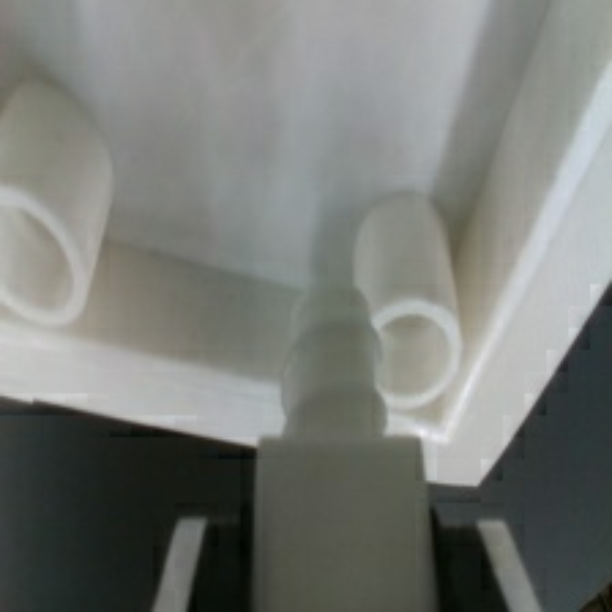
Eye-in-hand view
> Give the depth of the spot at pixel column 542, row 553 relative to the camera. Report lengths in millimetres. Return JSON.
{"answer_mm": 265}
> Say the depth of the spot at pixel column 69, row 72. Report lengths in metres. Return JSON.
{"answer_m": 0.123}
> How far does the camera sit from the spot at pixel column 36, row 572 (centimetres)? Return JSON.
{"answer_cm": 31.1}
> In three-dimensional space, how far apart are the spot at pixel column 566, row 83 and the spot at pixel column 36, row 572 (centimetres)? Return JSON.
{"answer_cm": 35.9}
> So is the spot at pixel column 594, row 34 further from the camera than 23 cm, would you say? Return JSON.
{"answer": false}
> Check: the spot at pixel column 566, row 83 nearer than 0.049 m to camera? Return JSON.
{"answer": false}
